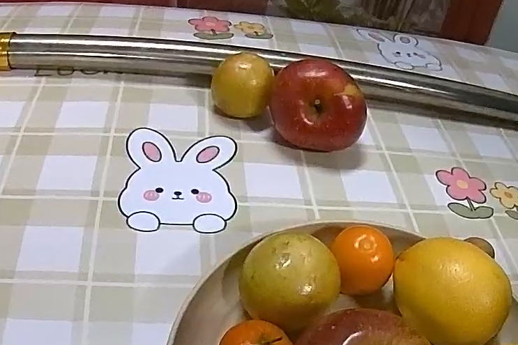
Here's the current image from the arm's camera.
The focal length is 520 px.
Operator: If you're looking at the orange at <364, 253> in the image and want to look at the yellow-green fruit at <453, 291> next, which way do you shift your gaze, right or left?
Robot: Right.
Operator: If you kept only the pixel columns with index below width / 2, would the yellow-green fruit at <453, 291> still be visible?
Robot: No.
Operator: If this photo were placed immediately to the right of another photo, would the orange at <364, 253> be closer to the join than to this photo's outer edge?
Robot: No.
